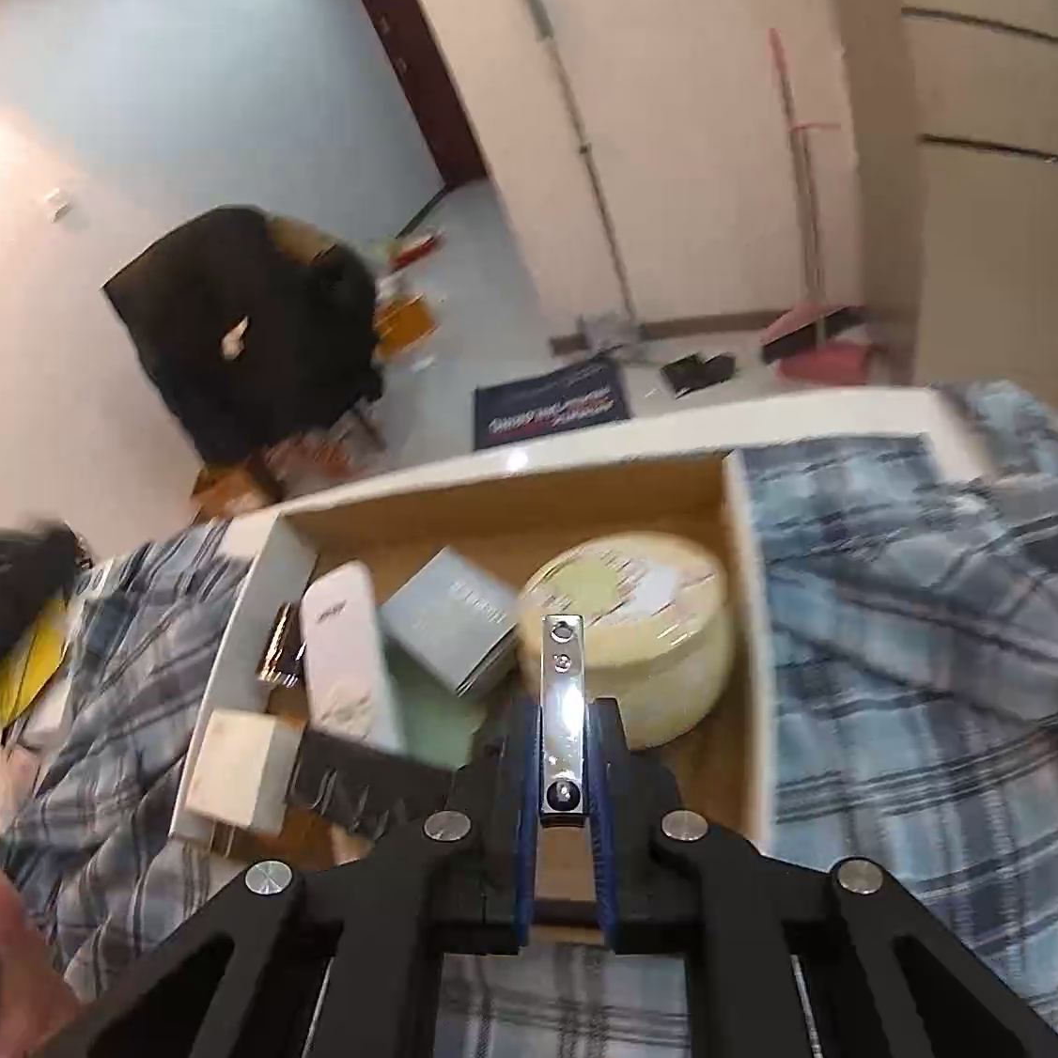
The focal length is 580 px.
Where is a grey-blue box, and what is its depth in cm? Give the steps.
Location: (451, 621)
Edges: (420, 665), (496, 579)
Span in the image = sqrt((496 - 420)^2 + (665 - 579)^2) = 115 px
Physical span: about 4.8 cm
Distance from the camera = focal length * physical span / span in the image = 580 * 4.8 / 115 = 24.2 cm
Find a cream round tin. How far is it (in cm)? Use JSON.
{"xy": [631, 616], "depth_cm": 17.6}
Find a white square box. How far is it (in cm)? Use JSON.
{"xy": [242, 763], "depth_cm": 20.5}
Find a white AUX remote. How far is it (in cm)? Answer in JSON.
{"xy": [342, 649], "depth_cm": 23.4}
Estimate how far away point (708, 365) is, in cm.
143.7
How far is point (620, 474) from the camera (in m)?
0.244
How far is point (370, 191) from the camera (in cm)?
274.1
